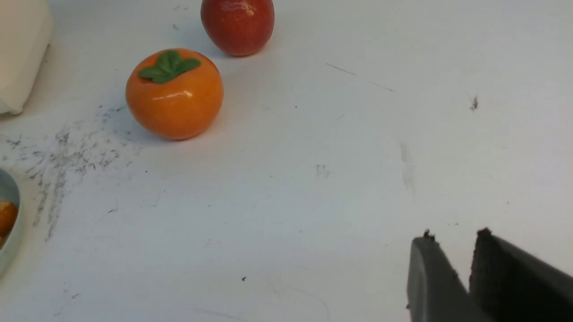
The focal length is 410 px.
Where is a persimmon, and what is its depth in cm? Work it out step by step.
Position in the image: (173, 87)
Endpoints: (133, 71), (217, 113)
Span in the image = sqrt((217 - 133)^2 + (113 - 71)^2) = 94 px
Actual span ≈ 8.0 cm
Depth = focal length * actual span / span in the image = 410 * 8.0 / 94 = 34.9 cm
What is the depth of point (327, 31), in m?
0.494
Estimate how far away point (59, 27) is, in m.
0.597
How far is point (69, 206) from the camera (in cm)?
32.2
